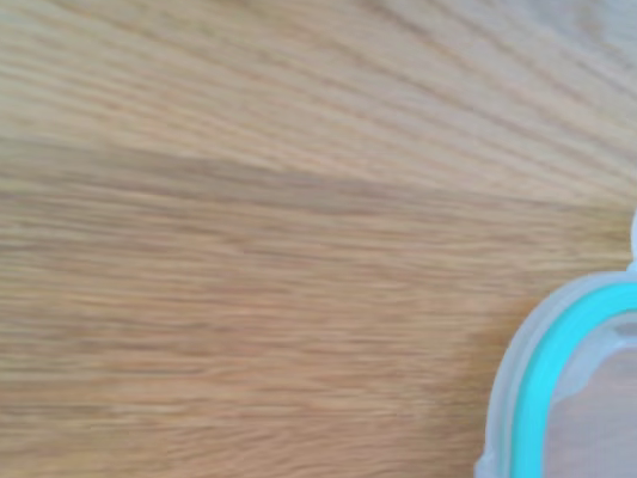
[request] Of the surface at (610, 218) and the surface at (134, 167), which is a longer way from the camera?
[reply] The surface at (610, 218)
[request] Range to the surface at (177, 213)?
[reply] 13.4 centimetres
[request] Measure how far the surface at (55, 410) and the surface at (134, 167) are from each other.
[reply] 4.5 centimetres
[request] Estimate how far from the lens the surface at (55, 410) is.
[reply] 12.6 centimetres
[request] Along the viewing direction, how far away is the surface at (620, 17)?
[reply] 17.8 centimetres
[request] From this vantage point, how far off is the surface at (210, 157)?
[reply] 13.6 centimetres
